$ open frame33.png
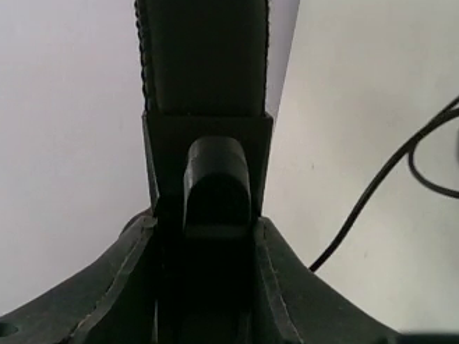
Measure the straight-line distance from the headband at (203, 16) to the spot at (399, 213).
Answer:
Approximately 0.301 meters.
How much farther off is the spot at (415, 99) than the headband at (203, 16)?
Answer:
Approximately 0.262 meters.
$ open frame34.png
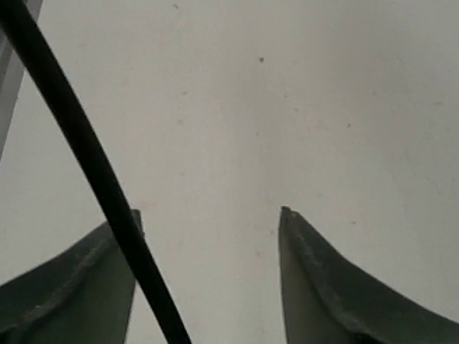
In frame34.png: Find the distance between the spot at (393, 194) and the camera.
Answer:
Approximately 0.381 meters.
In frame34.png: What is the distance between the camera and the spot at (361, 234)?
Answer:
Approximately 0.358 meters.
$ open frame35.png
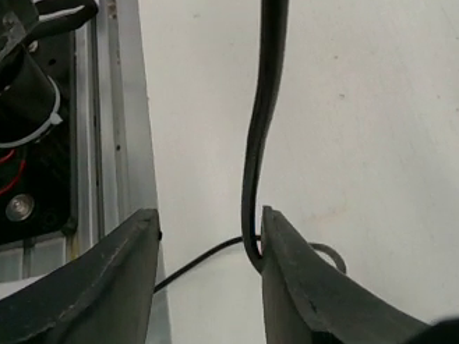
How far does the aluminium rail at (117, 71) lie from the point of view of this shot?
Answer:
Approximately 0.433 meters.
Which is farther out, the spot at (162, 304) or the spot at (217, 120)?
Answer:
The spot at (217, 120).
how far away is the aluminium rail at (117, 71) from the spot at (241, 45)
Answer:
Approximately 0.102 meters.
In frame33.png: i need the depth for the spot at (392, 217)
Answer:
Approximately 0.400 meters.
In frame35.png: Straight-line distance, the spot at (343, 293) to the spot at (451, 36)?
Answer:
Approximately 0.330 meters.
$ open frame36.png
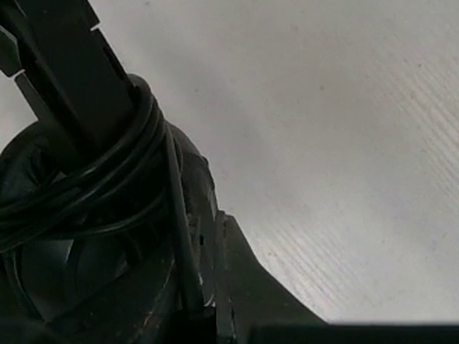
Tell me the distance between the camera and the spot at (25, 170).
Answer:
Approximately 0.159 meters.
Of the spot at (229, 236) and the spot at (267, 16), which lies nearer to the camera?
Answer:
The spot at (229, 236).
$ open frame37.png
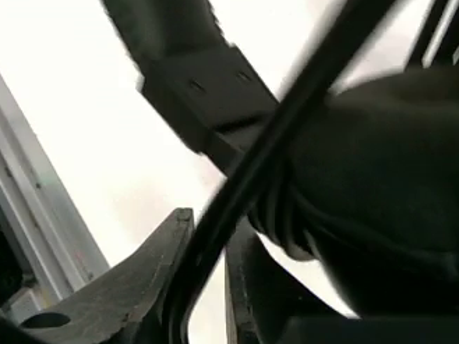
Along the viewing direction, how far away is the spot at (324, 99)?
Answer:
Approximately 0.087 meters.
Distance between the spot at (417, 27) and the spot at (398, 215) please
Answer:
Approximately 0.266 meters.
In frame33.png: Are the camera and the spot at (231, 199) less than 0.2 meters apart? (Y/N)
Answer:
Y.
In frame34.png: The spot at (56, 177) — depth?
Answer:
Approximately 0.390 meters.
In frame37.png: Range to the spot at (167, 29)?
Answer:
Approximately 0.137 meters.
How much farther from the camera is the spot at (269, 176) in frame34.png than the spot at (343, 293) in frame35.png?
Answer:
0.301 meters.
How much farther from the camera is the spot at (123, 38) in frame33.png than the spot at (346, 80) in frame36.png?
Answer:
0.497 meters.
